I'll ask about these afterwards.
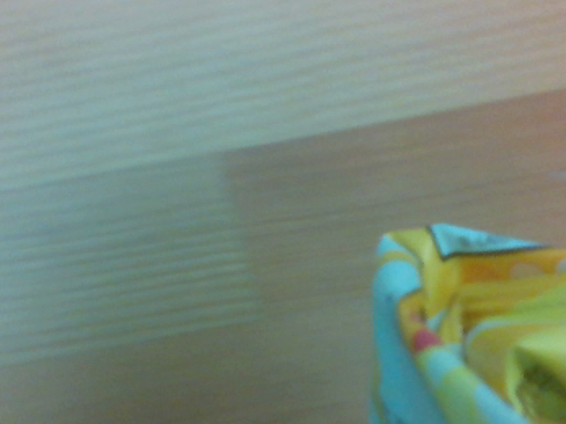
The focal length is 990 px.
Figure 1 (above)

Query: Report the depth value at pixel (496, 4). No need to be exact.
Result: Approx. 20 centimetres
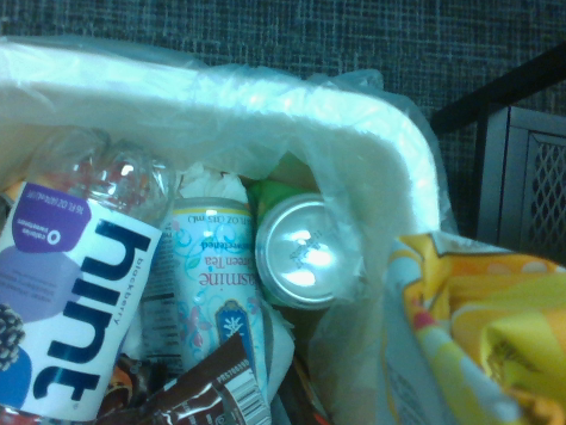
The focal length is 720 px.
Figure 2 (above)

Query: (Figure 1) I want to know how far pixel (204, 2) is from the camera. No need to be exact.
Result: Approx. 19 centimetres
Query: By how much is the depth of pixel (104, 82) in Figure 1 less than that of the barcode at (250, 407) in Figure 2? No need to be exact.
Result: 18 centimetres
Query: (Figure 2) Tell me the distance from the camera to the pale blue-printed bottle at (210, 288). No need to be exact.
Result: Approx. 38 centimetres
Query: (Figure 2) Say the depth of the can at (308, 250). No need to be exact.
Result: Approx. 38 centimetres
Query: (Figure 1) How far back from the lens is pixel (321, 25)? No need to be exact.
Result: Approx. 20 centimetres
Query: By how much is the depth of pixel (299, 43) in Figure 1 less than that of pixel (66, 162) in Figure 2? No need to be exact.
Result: 14 centimetres
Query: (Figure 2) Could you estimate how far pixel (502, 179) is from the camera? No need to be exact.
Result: Approx. 70 centimetres
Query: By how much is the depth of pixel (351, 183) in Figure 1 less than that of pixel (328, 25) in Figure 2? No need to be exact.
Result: 59 centimetres
